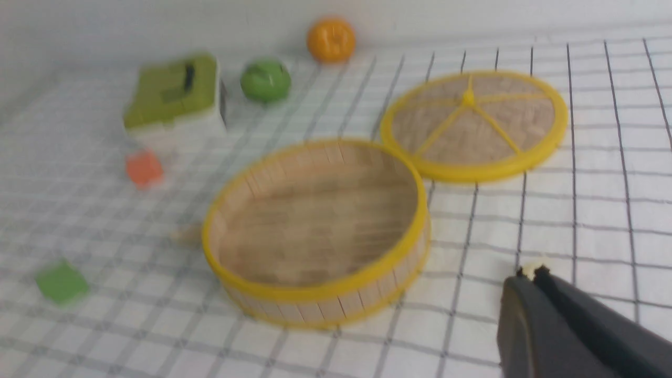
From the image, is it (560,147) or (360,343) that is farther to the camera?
(560,147)

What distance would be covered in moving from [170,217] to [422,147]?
1.153 ft

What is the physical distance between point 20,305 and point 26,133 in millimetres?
574

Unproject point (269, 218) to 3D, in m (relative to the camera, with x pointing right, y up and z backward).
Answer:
(-0.090, -0.024, -0.557)

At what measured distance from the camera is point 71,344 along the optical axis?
0.509 meters

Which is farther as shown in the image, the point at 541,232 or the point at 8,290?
the point at 8,290

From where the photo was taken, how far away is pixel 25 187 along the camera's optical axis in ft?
2.697

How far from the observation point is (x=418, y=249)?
44.7 centimetres

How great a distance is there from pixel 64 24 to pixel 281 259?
909 millimetres

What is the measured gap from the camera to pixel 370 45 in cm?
86.7

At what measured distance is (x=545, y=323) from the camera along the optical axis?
9.0 cm

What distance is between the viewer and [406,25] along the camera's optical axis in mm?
817

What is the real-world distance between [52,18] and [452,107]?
3.078ft

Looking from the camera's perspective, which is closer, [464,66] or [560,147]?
[560,147]

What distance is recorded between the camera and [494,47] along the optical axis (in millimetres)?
780

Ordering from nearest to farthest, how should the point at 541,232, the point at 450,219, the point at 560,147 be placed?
1. the point at 541,232
2. the point at 450,219
3. the point at 560,147

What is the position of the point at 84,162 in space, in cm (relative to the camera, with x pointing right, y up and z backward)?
(-45.4, 6.2, -83.2)

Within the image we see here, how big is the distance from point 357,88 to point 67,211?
49.2 cm

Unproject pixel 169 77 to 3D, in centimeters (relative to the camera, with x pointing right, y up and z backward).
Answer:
(-29.7, 20.2, -80.5)

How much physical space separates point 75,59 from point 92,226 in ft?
2.120

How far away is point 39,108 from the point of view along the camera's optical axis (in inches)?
43.02

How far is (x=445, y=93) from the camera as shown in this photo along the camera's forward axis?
65.2cm

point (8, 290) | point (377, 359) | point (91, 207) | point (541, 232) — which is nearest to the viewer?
point (377, 359)
